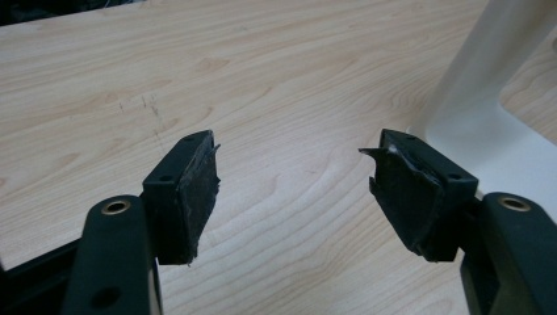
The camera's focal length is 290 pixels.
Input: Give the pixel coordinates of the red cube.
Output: I don't see the red cube anywhere in the frame.
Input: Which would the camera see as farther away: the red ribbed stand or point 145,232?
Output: I can't answer that: there isn't a red ribbed stand in the photo.
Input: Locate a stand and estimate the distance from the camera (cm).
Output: 480,124, 25.7 centimetres
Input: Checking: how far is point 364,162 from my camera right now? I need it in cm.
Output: Close to 24.2 centimetres.
